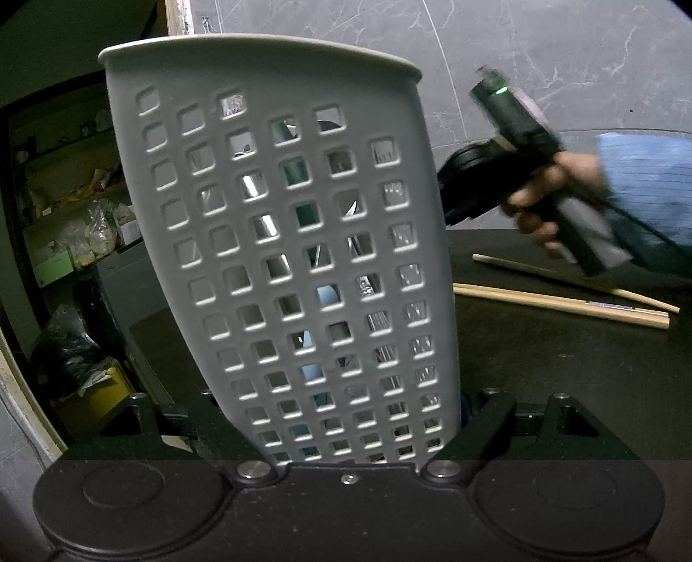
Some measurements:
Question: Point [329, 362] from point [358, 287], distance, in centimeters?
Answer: approximately 2.2 centimeters

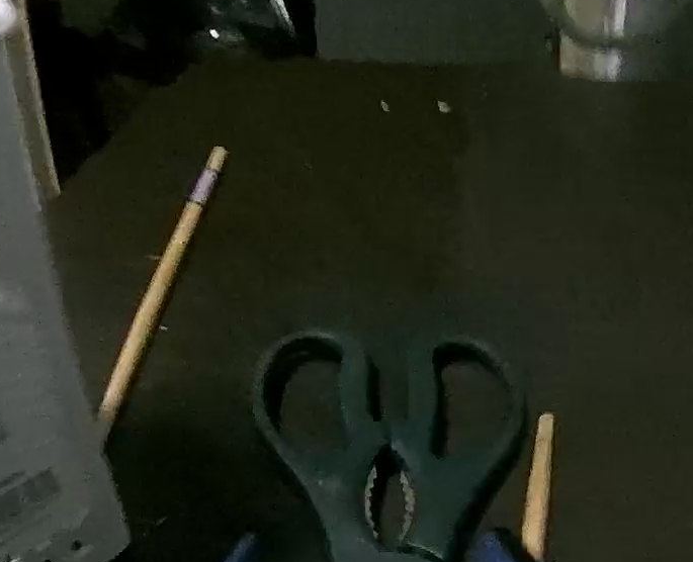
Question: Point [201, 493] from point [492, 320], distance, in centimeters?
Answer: approximately 13.1 centimeters

